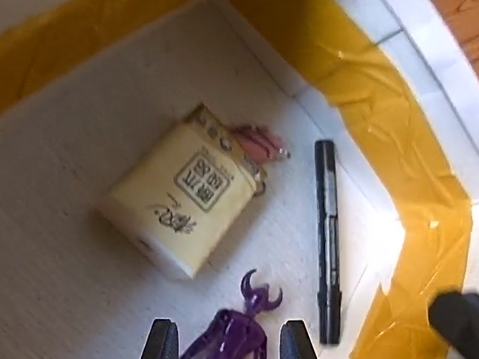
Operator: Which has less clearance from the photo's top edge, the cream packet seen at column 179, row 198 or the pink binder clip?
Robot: the pink binder clip
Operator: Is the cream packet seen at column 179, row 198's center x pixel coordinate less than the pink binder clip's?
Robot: yes
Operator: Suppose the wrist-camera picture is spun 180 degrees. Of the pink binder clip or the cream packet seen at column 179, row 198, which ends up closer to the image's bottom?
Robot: the pink binder clip
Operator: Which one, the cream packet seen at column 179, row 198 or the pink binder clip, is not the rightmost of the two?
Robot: the cream packet
